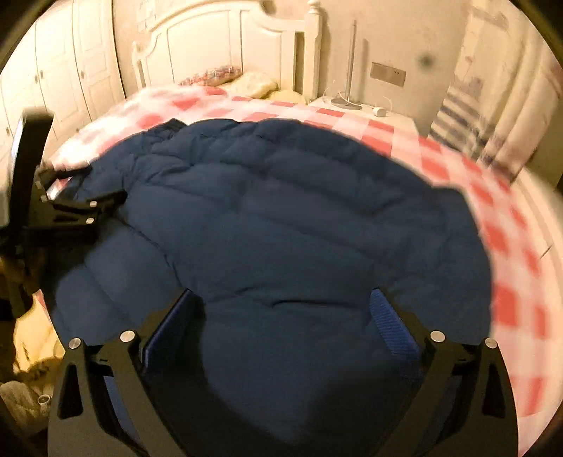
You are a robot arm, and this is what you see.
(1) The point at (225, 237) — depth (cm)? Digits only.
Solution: 12.5
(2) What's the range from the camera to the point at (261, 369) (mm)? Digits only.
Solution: 84
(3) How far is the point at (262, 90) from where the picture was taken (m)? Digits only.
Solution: 0.897
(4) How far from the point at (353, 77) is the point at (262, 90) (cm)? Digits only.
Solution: 47.0
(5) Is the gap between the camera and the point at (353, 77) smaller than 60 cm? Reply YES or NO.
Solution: NO
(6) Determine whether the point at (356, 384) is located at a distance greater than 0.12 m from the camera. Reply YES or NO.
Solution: NO
